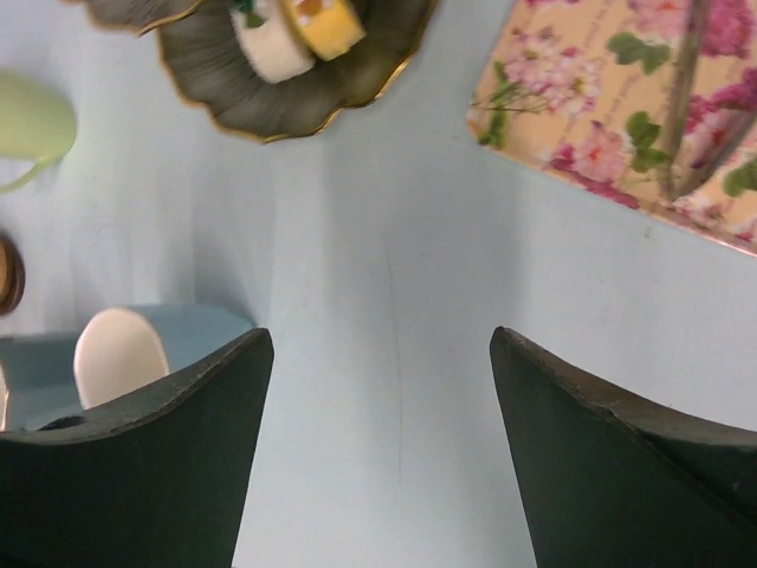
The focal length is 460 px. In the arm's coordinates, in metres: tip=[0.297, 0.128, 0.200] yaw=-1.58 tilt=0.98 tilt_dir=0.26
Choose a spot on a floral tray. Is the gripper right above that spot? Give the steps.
Floral tray: at (574, 101)
Where the gripper would land: (482, 320)
Error right in the picture ≈ 0.063 m
Error up in the picture ≈ 0.139 m
Picture right, in the arm's axes = (cos(yaw), sin(yaw)) = (cos(-1.58), sin(-1.58)) = (-0.009, -1.000)
Picture up, in the arm's axes = (-sin(yaw), cos(yaw)) = (1.000, -0.009)
Move = error right × picture right + error up × picture up = 0.063 × (-0.009, -1.000) + 0.139 × (1.000, -0.009) = (0.138, -0.064) m
Target = tip + move = (0.297, 0.128) + (0.138, -0.064) = (0.435, 0.064) m
Distance to move = √(0.138² + (-0.064)²) = 0.152 m
Lined up (within 0.02 m)? 0.152 ≥ 0.02, so no
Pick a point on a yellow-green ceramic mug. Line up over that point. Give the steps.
Yellow-green ceramic mug: at (38, 118)
Where the gripper would land: (482, 320)
Error right in the picture ≈ -0.389 m
Error up in the picture ≈ 0.184 m
Picture right, in the arm's axes = (cos(yaw), sin(yaw)) = (cos(-1.58), sin(-1.58)) = (-0.009, -1.000)
Picture up, in the arm's axes = (-sin(yaw), cos(yaw)) = (1.000, -0.009)
Move = error right × picture right + error up × picture up = -0.389 × (-0.009, -1.000) + 0.184 × (1.000, -0.009) = (0.188, 0.387) m
Target = tip + move = (0.297, 0.128) + (0.188, 0.387) = (0.485, 0.515) m
Distance to move = √(0.188² + 0.387²) = 0.430 m
Lined up to begin with (within 0.02 m)? 0.430 ≥ 0.02, so no
